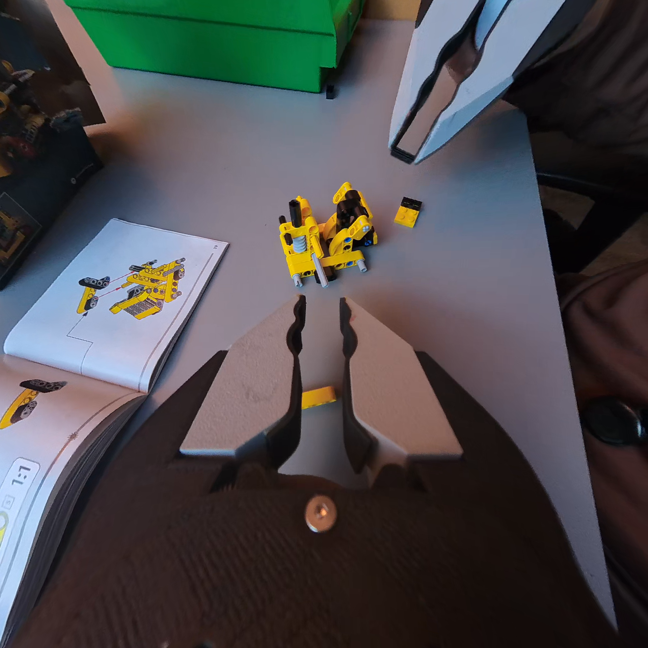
Checking the point at (443, 268) against the point at (588, 517), the farther from the camera turns out to be the point at (443, 268).
Looking through the camera, the point at (424, 186) is about 24.0 cm away.
Of the point at (235, 106) and the point at (476, 305), the lower depth value goes to the point at (476, 305).
The estimated distance from the point at (588, 517) to the point at (476, 305) is 12.4 cm.
Measured from the camera, the point at (9, 298) is 19.1 cm away.
A straight line from the point at (424, 186) to the point at (373, 218) would be 6.2 cm long.
The distance of the point at (443, 268) from the point at (9, 298) is about 31.2 cm.
The z-distance from the camera to the point at (373, 218) is 22.3 cm.
